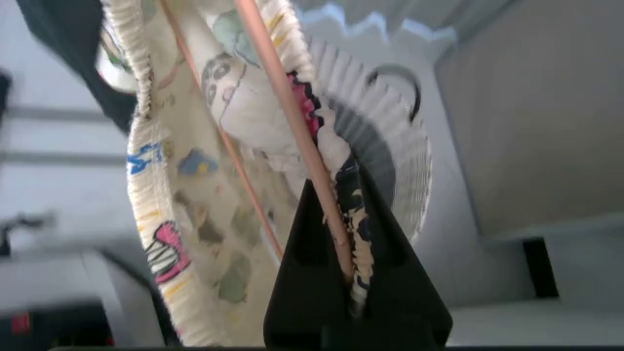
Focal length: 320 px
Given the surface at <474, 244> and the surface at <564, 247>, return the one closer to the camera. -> the surface at <564, 247>
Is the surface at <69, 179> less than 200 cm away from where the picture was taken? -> yes
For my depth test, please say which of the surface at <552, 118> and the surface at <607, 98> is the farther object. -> the surface at <552, 118>
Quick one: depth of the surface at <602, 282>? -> 90.6 cm
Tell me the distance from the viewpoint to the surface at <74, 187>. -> 90.0 cm
